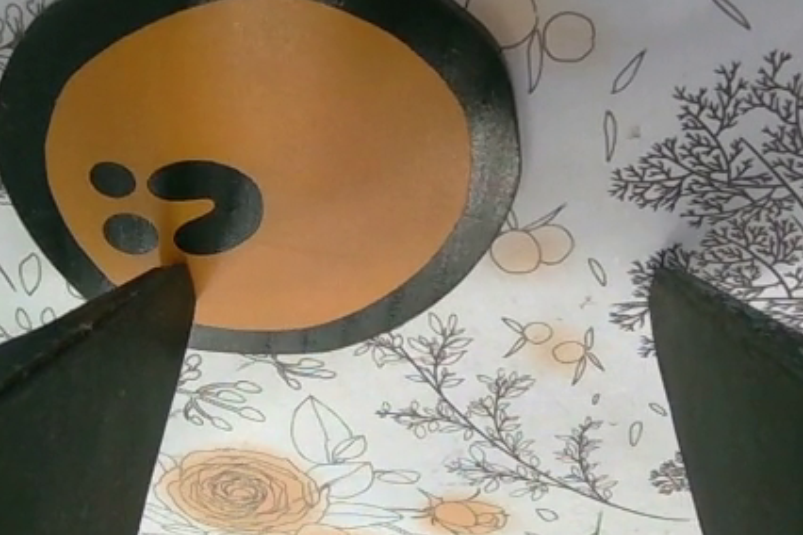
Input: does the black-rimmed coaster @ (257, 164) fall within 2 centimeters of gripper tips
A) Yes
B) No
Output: B) No
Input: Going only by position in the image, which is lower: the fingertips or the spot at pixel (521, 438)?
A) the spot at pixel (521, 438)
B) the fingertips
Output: A) the spot at pixel (521, 438)
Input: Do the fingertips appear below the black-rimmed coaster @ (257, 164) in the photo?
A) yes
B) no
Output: A) yes
